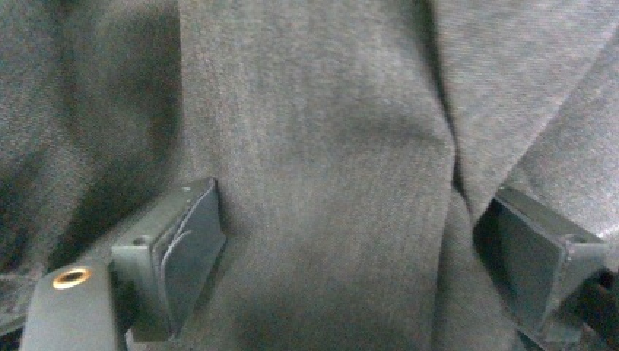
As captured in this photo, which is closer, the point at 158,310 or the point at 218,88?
the point at 158,310

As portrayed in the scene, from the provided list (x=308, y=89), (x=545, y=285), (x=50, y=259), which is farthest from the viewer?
(x=50, y=259)

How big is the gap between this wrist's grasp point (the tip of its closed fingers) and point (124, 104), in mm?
86

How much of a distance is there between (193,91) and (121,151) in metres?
0.046

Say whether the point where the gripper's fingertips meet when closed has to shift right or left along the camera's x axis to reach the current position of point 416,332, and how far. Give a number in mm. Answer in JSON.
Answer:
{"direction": "right", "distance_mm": 20}

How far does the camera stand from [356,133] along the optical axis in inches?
3.52

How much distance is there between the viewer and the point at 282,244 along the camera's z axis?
0.096 meters

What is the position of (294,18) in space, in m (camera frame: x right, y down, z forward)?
(-0.004, -0.043, 0.085)

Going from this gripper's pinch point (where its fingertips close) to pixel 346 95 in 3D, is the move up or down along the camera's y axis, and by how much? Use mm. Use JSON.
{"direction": "up", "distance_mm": 29}

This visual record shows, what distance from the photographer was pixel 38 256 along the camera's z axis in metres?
0.110

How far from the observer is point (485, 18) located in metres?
0.077

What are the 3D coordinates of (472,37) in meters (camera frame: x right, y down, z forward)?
(0.041, -0.035, 0.079)

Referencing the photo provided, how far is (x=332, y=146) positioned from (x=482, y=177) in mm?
42

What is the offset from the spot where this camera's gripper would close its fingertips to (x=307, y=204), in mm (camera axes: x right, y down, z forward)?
(-10, 1, -19)

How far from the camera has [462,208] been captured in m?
0.087

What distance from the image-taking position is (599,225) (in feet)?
0.323

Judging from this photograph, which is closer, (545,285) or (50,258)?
(545,285)

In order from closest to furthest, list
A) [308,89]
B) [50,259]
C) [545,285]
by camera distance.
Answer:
[545,285] < [308,89] < [50,259]

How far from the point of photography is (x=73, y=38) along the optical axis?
0.112m

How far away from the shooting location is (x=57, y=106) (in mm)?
110

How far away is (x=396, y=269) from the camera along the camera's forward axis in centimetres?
8.7

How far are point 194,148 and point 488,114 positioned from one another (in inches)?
3.43

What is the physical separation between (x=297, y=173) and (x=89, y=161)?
0.080m

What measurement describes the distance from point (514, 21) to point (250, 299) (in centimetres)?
10.2

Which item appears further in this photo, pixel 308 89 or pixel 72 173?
pixel 72 173

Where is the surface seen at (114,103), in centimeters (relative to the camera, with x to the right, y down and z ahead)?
(-7.3, -2.7, 11.8)

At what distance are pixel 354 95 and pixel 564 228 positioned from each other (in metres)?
0.058
